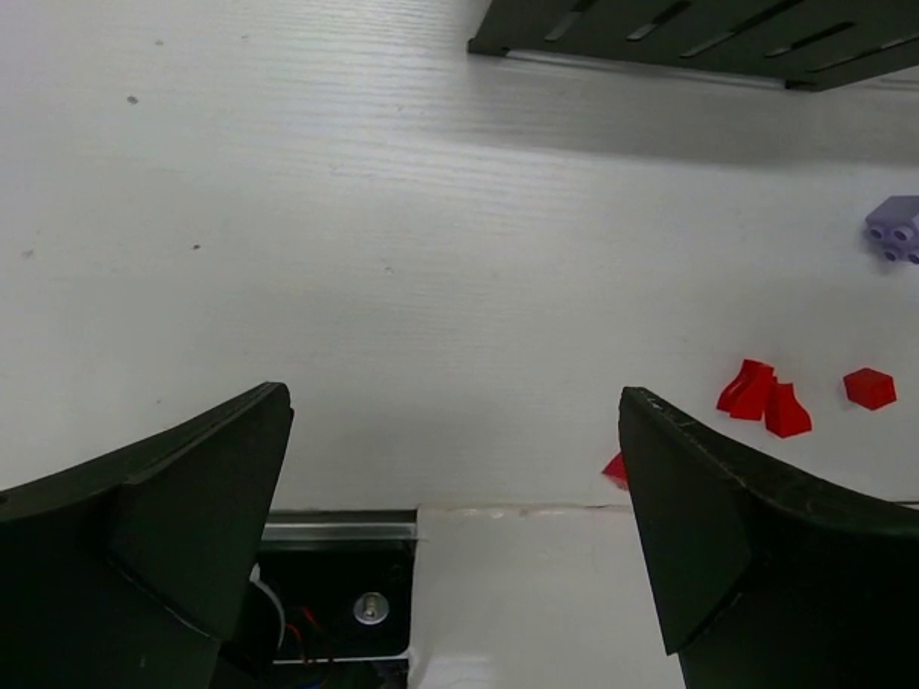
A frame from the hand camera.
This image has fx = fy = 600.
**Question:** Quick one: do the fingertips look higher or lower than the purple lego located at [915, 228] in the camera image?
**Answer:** lower

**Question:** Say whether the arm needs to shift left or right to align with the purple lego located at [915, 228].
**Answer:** right

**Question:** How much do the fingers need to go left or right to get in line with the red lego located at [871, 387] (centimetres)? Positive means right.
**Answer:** +23.0

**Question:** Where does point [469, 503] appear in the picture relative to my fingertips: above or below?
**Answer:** below

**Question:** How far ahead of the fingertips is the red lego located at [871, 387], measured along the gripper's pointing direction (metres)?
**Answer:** 0.106

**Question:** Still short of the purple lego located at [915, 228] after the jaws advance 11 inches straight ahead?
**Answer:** no

